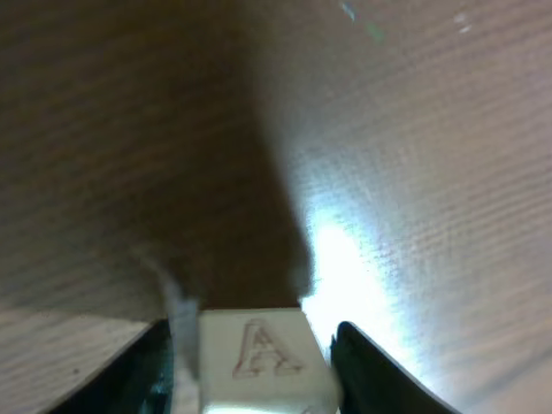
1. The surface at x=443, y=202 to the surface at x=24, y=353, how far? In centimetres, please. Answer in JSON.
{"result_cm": 12.1}
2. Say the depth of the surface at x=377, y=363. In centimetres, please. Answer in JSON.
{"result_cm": 7.1}
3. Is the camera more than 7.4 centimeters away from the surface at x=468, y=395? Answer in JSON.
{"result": true}
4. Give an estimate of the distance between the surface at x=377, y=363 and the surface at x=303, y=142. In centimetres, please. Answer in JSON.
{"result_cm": 5.0}
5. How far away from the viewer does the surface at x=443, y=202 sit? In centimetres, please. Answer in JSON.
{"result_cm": 10.5}
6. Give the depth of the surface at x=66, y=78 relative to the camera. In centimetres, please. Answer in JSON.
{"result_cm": 7.4}
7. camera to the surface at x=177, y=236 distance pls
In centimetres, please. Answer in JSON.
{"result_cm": 9.2}
